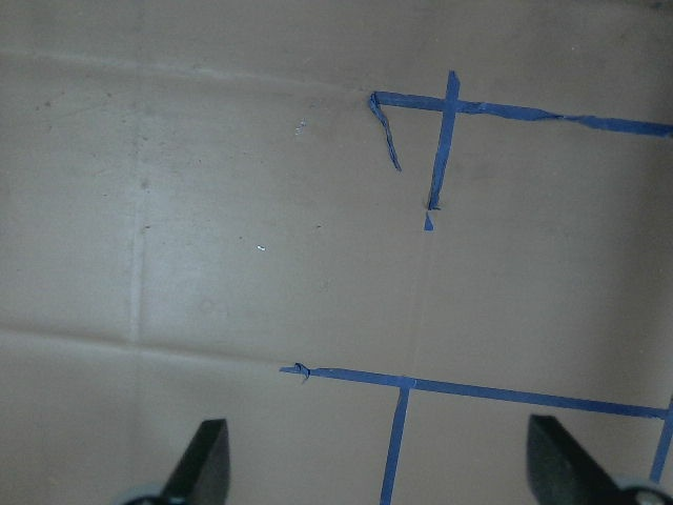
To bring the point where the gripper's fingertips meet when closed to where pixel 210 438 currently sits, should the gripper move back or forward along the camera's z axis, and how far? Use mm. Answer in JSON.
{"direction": "back", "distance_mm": 27}

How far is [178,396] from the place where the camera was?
0.451 meters

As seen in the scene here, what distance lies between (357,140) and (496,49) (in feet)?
0.422

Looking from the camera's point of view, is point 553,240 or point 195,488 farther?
point 553,240

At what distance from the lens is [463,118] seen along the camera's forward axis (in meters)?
0.393

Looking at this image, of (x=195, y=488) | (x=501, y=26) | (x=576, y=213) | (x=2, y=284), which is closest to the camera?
(x=195, y=488)

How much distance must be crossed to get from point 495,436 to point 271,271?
9.93 inches

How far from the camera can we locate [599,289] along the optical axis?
1.363 feet

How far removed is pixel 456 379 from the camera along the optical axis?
17.19 inches

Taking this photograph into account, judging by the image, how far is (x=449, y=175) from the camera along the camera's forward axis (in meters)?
0.402

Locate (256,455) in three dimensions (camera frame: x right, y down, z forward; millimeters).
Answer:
(-78, 190, 459)

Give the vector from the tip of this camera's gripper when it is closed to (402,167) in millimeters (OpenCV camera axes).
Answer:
(40, -127, 242)

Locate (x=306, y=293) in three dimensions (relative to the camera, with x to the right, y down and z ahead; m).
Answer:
(-0.028, 0.035, 0.426)

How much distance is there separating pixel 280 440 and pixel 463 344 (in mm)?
190

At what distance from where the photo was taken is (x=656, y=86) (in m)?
0.382

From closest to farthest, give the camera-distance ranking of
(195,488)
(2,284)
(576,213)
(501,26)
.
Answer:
(195,488), (501,26), (576,213), (2,284)

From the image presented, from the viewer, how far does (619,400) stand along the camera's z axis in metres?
0.435

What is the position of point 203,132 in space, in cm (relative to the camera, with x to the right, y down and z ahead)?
(-11.1, -9.9, 40.2)

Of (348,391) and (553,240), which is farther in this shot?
(348,391)

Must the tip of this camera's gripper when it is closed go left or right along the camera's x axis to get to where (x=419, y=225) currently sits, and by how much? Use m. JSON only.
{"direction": "right", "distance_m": 0.056}

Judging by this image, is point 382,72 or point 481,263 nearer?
point 382,72

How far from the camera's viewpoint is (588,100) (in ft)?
1.267

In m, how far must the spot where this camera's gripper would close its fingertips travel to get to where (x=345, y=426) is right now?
0.308

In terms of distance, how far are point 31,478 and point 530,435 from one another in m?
0.515

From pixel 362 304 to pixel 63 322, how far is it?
0.269m

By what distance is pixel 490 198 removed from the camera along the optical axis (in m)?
0.404

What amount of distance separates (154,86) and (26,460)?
37.6 cm
